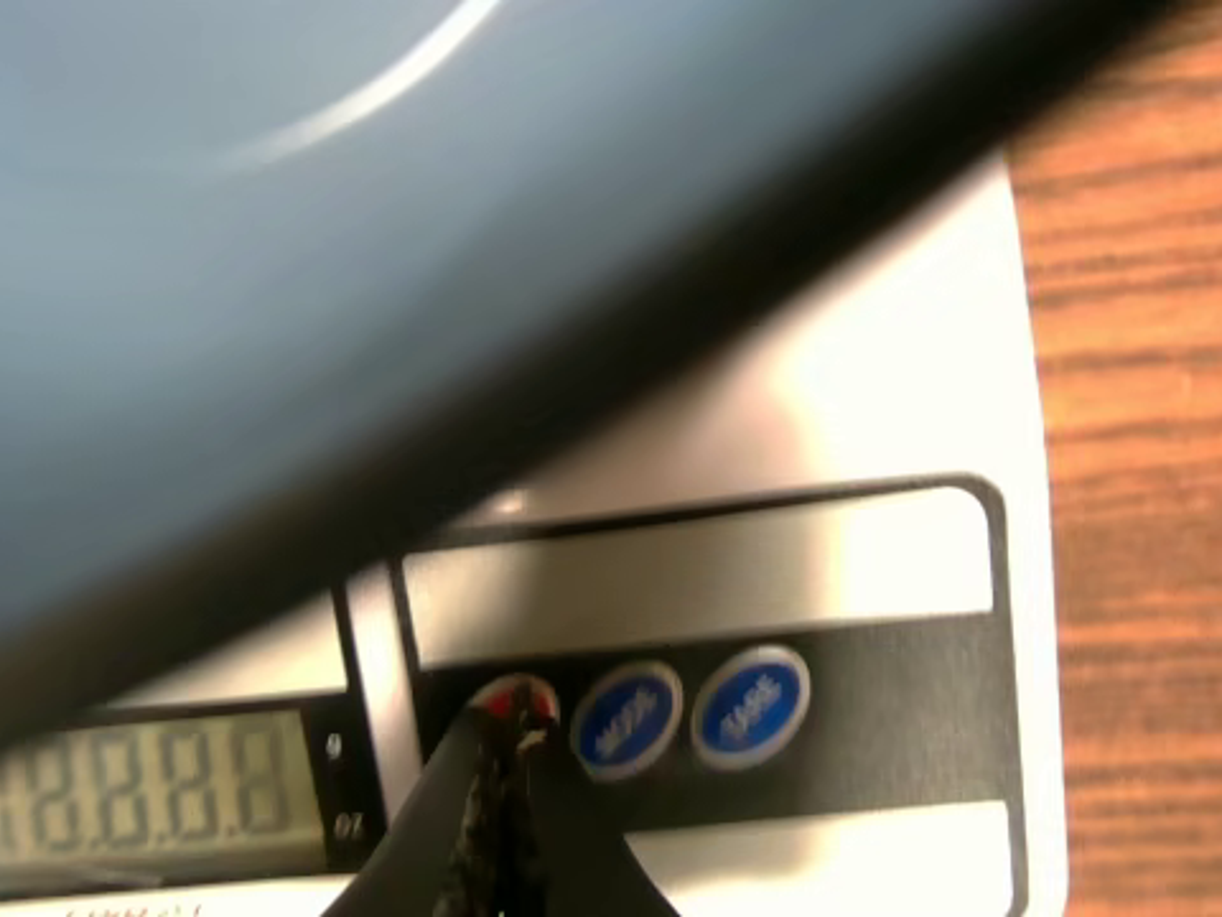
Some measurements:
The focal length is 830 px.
What displacement of the TARE button near (754, 691), in camera-frame left/right, up/down and forward/back, would make it coincide with the white scale near (800, 510)? Use cm.
Right by 0.4 centimeters, up by 2.1 centimeters, back by 0.2 centimeters.
Would the gripper, opening to 2.5 centimeters, be wide enough for the TARE button?
Yes.
